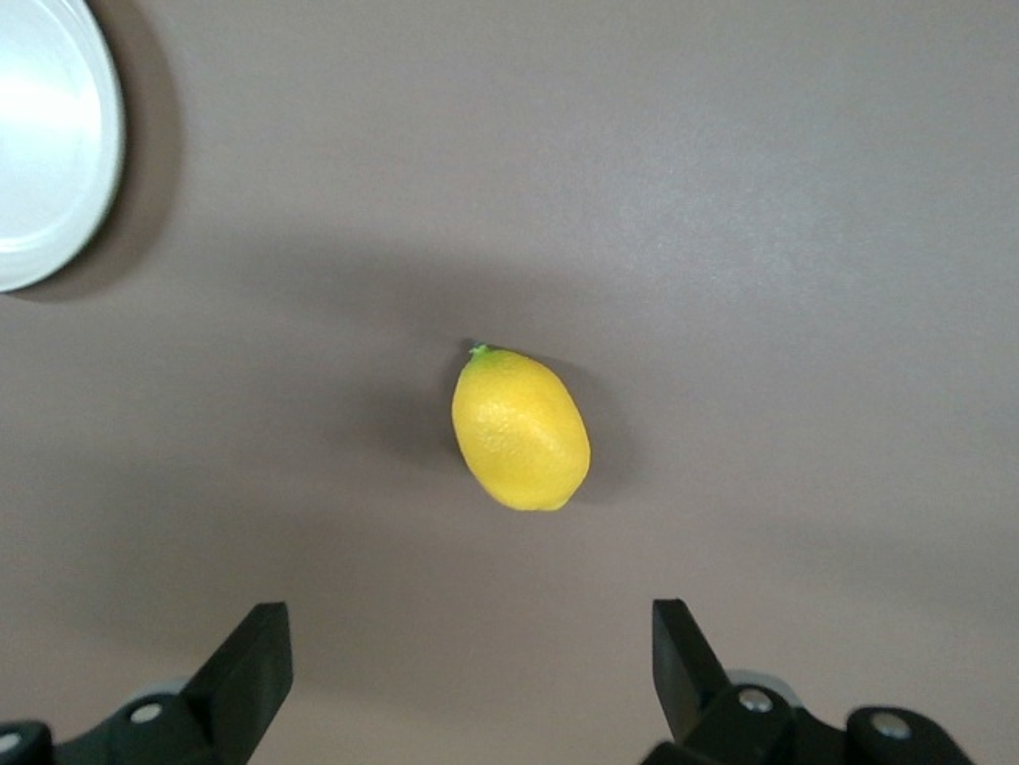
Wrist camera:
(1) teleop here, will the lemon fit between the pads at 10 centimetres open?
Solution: Yep.
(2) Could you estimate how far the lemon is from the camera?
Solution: 29.1 centimetres.
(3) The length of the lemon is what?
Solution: 9.4 centimetres.
